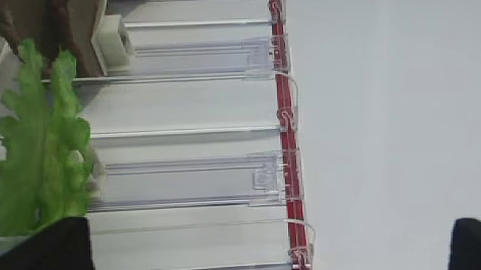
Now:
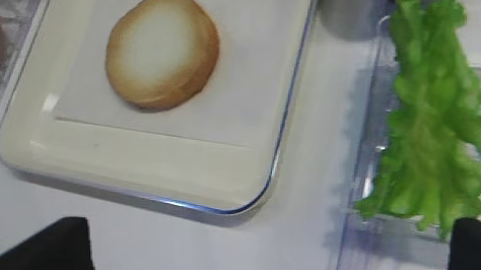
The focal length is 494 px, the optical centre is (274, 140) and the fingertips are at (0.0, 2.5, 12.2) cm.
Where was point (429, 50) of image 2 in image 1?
[49, 88]
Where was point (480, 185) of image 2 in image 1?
[83, 178]
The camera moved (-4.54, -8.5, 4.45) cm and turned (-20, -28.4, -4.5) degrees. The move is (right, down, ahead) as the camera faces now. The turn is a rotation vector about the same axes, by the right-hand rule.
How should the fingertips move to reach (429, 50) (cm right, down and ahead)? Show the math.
In image 1: (49, 88)
Lens distortion: small
Without the rotation = (49, 88) rotated by (20, 28.4, 4.5) degrees = (313, -99)
Parallax in y = -99 - 50 = -149 px
Pixels from centre = -99 - 140 = -239 px
Depth = (focal length * move down - pixels from centre * move ahead) / parallax = (494 * (-8.5) - (-239) * 4.45) / (-149) = (-4199 - (-1063.55)) / (-149) = -3135.45 / (-149) = 21.0 cm
Right of the camera = (x - centre x) * depth / focal length = (429 - 274) * 21.0 / 494 = 6.6 cm
Down from the camera = (y - centre y) * depth / focal length = (50 - 140) * 21.0 / 494 = -3.8 cm
From the fingertips = (right, down, depth) - fingertips = (6.6, -3.8, 21.0) - (0.0, 2.5, 12.2) = (6.6, -6.3, 8.8) cm
Between the fingers? no
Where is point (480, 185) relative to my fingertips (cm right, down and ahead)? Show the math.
In image 1: (83, 178)
Lens distortion: small
Without the rotation = (83, 178) rotated by (20, 28.4, 4.5) degrees = (342, -4)
Parallax in y = -4 - 185 = -189 px
Pixels from centre = -4 - 140 = -144 px
Depth = (focal length * move down - pixels from centre * move ahead) / parallax = (494 * (-8.5) - (-144) * 4.45) / (-189) = (-4199 - (-640.8)) / (-189) = -3558.2 / (-189) = 18.8 cm
Right of the camera = (x - centre x) * depth / focal length = (480 - 274) * 18.8 / 494 = 7.8 cm
Down from the camera = (y - centre y) * depth / focal length = (185 - 140) * 18.8 / 494 = 1.7 cm
From the fingertips = (right, down, depth) - fingertips = (7.8, 1.7, 18.8) - (0.0, 2.5, 12.2) = (7.8, -0.8, 6.6) cm
Between the fingers? no
